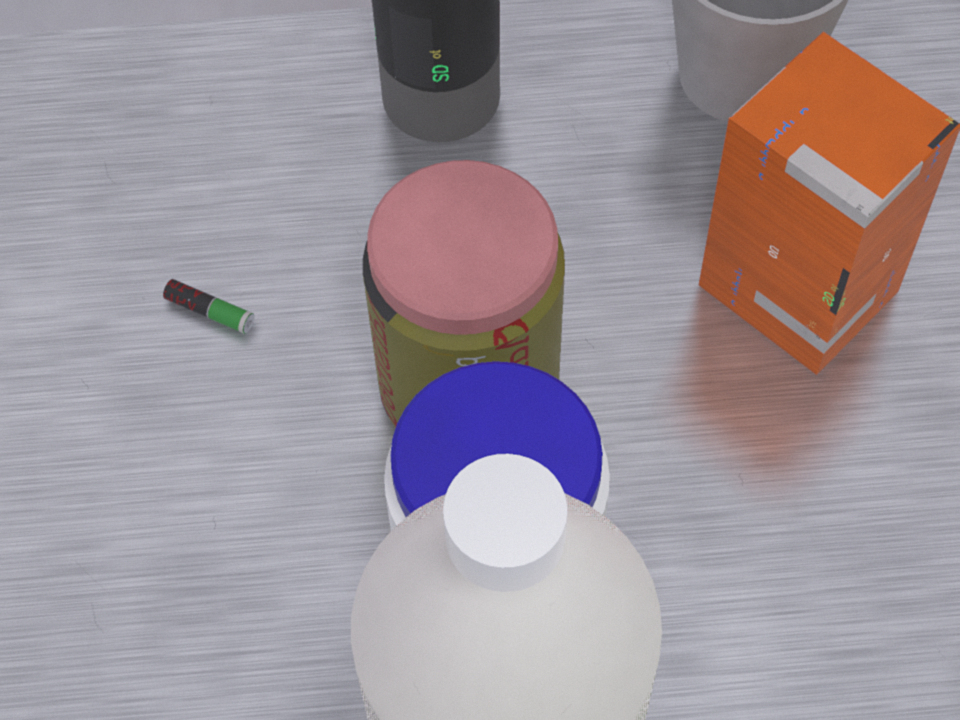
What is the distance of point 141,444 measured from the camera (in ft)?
2.536

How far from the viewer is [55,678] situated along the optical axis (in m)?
0.720

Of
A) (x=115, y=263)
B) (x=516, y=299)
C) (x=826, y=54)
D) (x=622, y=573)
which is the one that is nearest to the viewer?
(x=622, y=573)

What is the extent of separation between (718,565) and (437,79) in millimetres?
263

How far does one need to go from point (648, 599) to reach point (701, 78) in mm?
413

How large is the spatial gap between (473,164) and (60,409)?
23.3 centimetres

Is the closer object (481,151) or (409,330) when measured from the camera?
(409,330)

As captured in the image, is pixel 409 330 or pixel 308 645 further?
pixel 308 645

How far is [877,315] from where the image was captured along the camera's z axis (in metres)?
0.800

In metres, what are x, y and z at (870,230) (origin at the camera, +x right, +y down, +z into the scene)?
(0.157, -0.052, 0.688)

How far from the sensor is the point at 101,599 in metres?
0.737

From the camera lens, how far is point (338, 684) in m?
0.717

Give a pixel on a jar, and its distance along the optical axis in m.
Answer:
(461,277), 0.667 m

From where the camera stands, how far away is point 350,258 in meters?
0.820

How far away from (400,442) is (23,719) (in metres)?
0.231

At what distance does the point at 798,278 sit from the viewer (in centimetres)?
73.9

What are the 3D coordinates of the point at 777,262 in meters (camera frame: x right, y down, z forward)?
(0.129, -0.042, 0.743)

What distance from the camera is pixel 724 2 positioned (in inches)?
34.18
